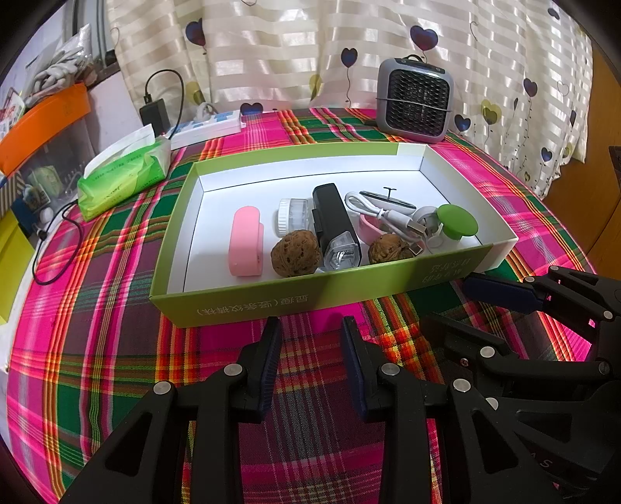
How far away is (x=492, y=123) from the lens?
1.440ft

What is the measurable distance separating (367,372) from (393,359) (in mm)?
47

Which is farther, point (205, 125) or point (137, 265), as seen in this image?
point (205, 125)

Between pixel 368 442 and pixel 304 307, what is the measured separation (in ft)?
0.264

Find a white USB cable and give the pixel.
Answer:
(382, 213)

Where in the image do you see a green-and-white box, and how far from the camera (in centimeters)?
(272,299), 11.6 centimeters

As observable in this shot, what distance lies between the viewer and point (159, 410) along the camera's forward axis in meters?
0.053

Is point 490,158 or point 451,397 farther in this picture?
point 490,158

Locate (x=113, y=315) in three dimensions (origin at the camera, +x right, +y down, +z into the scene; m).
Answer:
(-0.147, 0.039, 0.129)

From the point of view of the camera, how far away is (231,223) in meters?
0.185

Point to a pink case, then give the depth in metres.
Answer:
(247, 240), 0.140 metres

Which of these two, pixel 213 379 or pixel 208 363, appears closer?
pixel 213 379

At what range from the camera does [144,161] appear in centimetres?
21.5

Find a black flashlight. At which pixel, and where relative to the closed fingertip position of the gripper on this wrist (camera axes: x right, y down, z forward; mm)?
(336, 229), offset (15, -55, 9)

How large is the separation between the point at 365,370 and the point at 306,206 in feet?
0.375

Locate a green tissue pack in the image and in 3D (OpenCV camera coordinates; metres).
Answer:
[124, 176], at (-0.224, -0.104, 0.209)

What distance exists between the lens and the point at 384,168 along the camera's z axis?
0.232m

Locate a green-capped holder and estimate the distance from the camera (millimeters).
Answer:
(457, 221), 142 millimeters

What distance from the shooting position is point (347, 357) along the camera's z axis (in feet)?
0.310

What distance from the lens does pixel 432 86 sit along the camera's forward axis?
0.239 meters

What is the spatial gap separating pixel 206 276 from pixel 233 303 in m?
0.050

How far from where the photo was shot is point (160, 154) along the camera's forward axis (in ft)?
0.733

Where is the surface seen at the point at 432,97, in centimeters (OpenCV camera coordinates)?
(17.9, -24.3, 25.4)
